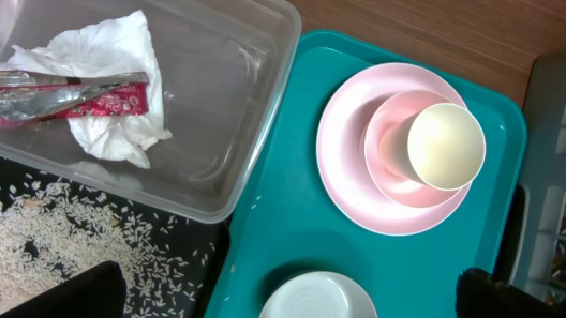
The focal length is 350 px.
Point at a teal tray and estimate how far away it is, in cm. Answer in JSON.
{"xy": [293, 233], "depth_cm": 37.5}
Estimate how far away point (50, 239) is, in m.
0.33
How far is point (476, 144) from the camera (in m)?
0.31
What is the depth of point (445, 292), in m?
0.40
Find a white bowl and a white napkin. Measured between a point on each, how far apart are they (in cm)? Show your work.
White bowl: at (318, 314), depth ~ 37.4 cm
White napkin: at (106, 49), depth ~ 31.9 cm
Offset in the image plane ~ 33.5 cm
Depth offset = 37.4 - 31.9 = 5.5 cm
Total distance = sqrt(offset in the image plane**2 + depth offset**2) = sqrt(33.5**2 + 5.5**2) = 33.9 cm
